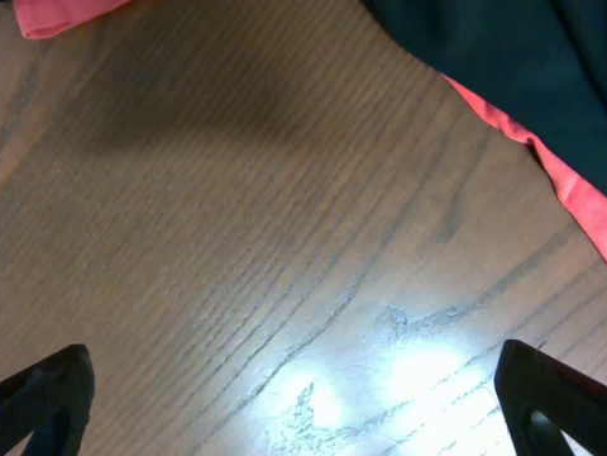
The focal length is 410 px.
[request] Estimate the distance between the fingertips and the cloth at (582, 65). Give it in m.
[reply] approximately 0.188 meters
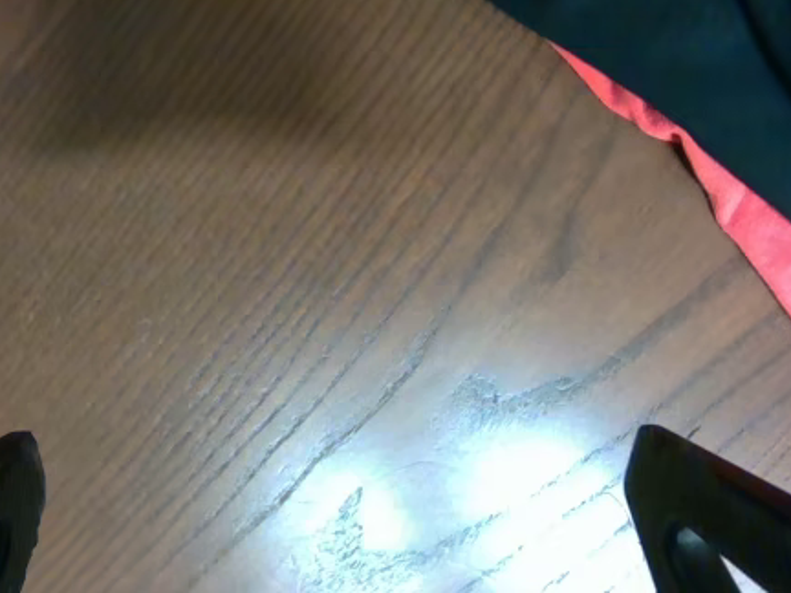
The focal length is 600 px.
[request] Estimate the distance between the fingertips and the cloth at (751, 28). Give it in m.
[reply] approximately 0.188 meters
